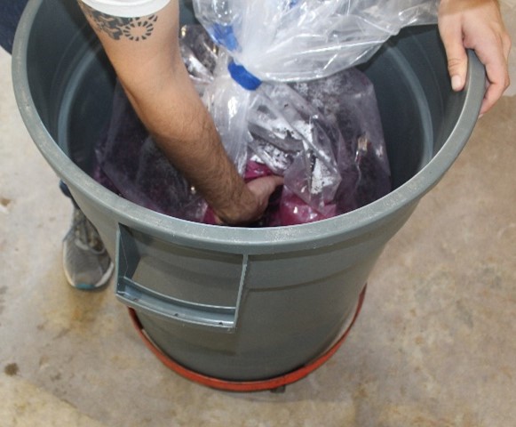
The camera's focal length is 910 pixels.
**Question:** Is the bin handle at pixel (169, 302)'s width bigger than 0.7 ft?
**Answer:** No

**Question:** Which is at a greater distance from the camera, the orange base or the bin handle at pixel (169, 302)?
**Answer:** orange base

**Question:** is the gray sneaker thinner than 0.2 ft across
**Answer:** No

